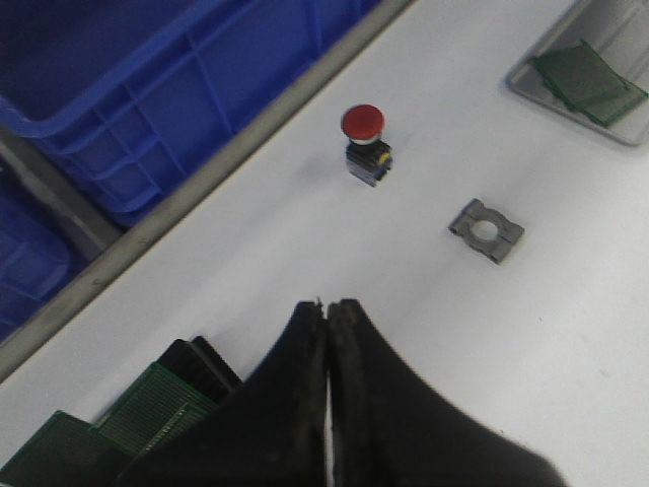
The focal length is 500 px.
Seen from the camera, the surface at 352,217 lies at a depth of 47.9 cm.
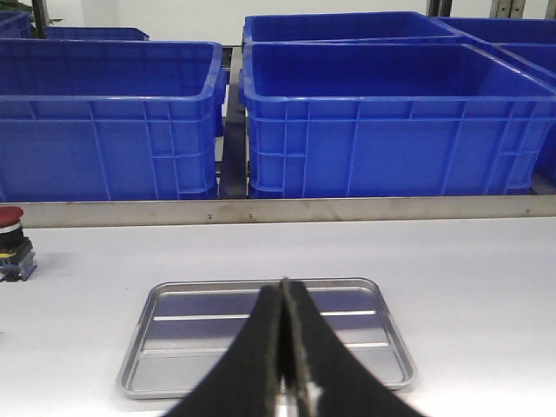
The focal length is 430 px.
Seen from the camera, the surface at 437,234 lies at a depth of 57.6 cm.
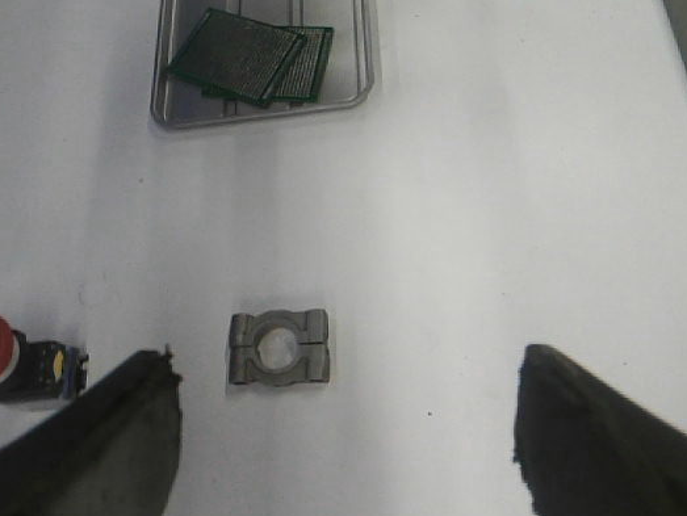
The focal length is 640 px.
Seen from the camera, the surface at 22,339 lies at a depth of 31.9 cm.
